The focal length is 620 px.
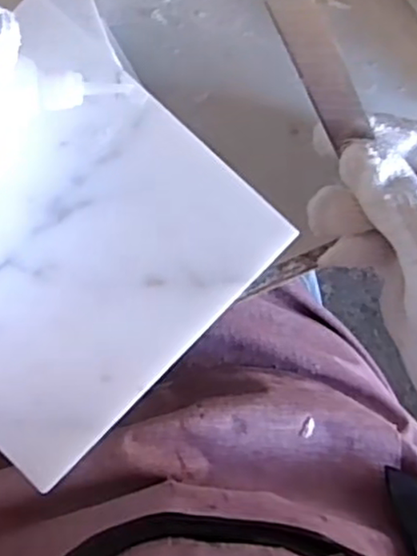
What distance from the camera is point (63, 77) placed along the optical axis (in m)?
0.226

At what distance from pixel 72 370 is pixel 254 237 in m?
0.094

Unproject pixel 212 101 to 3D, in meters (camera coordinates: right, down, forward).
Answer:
(0.002, -0.094, 0.322)

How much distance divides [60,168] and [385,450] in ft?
0.915

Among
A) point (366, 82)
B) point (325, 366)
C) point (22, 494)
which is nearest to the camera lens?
point (366, 82)

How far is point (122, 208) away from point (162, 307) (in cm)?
4.5

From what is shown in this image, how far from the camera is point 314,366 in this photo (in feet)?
1.510

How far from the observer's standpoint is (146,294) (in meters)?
0.263

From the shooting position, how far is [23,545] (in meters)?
0.359

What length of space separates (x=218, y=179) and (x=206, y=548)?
0.594 ft

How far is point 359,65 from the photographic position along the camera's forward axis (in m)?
0.326

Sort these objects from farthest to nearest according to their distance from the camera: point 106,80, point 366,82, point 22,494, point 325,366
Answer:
point 325,366 > point 22,494 > point 366,82 > point 106,80

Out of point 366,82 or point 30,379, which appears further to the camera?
point 366,82

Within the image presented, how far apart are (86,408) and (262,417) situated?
166mm

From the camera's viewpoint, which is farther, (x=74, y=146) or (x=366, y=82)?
(x=366, y=82)

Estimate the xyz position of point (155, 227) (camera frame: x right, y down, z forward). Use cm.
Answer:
(-2.3, -2.2, 26.0)

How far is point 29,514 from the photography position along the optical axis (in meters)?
0.369

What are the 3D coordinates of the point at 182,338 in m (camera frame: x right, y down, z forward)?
(-0.012, 0.024, 0.265)

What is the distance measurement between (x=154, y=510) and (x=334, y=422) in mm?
130

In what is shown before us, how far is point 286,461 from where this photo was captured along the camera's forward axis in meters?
0.412

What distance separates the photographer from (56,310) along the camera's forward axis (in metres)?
0.260

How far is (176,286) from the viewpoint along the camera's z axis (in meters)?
0.263

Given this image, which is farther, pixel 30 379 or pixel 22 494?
pixel 22 494
